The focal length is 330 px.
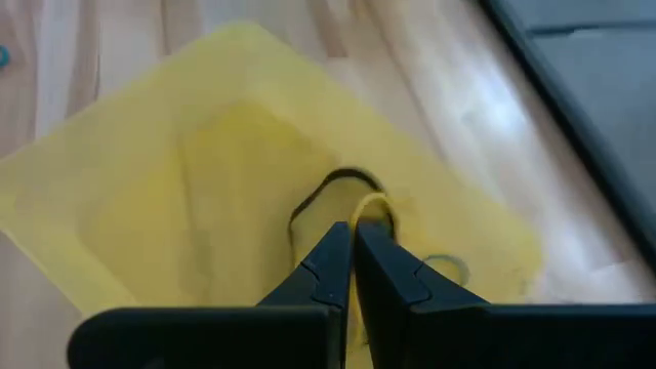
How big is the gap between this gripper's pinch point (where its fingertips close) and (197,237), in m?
0.16

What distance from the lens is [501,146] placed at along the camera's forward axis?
311mm

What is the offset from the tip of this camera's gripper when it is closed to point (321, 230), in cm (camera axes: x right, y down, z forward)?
(-1.5, 1.6, 13.4)

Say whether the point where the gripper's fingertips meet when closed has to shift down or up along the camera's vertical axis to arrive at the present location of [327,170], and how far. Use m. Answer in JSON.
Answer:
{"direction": "up", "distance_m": 0.028}

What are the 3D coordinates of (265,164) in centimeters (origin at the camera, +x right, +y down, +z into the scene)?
(-4.8, -1.4, 26.1)

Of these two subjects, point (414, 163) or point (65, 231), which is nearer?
point (65, 231)

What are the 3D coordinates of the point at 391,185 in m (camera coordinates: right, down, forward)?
(0.050, 0.002, 0.263)

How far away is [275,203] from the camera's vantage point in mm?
248

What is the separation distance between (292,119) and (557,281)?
249 mm

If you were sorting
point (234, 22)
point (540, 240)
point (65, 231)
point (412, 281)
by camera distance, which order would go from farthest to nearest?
1. point (234, 22)
2. point (540, 240)
3. point (65, 231)
4. point (412, 281)

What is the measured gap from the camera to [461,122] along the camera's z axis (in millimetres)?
315

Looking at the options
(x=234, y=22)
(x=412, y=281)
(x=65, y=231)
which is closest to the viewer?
(x=412, y=281)

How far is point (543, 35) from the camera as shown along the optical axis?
465 millimetres

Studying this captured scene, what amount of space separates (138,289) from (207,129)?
0.412ft

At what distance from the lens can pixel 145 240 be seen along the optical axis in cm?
22.1

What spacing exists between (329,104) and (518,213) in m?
0.19

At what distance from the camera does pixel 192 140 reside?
259 mm

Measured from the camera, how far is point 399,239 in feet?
0.82

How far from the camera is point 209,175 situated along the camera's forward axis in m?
0.25

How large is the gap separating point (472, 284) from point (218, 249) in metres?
0.18

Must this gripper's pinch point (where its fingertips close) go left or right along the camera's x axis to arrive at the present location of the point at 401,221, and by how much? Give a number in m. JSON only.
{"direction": "right", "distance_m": 0.046}

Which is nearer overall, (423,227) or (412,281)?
(412,281)

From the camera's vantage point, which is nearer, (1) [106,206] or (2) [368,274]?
(2) [368,274]

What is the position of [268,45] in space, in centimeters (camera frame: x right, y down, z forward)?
(-4.7, -10.9, 26.6)

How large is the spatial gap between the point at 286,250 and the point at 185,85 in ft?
0.44

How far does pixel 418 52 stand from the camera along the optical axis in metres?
0.35

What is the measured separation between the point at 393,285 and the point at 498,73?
0.36 meters
